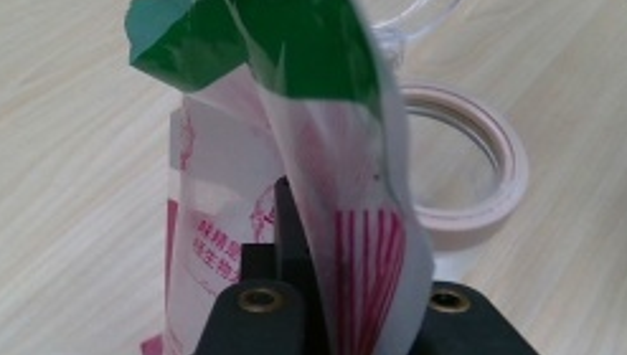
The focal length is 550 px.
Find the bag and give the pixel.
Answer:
[343, 201]

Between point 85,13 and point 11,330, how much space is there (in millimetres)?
240

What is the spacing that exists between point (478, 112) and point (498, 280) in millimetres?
106

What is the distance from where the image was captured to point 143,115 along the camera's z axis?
1.118ft

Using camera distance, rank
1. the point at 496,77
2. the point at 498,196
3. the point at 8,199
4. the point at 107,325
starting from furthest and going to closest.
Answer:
the point at 496,77 → the point at 8,199 → the point at 107,325 → the point at 498,196

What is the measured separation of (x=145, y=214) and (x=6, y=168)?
86 millimetres

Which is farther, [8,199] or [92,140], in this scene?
[92,140]

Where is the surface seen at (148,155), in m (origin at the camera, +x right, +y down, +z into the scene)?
(-0.097, -0.012, 0.322)

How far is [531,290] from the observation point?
0.987 ft

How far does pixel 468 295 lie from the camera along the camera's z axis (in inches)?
3.16

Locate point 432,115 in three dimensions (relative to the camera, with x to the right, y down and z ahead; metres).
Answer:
(0.053, -0.027, 0.253)

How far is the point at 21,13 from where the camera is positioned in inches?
15.17

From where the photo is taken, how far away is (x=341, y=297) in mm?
79

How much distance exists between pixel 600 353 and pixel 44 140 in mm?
328

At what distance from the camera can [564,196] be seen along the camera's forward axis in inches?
13.64

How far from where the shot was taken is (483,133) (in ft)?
0.796

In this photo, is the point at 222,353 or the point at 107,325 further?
the point at 107,325

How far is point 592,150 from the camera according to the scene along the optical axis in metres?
0.375
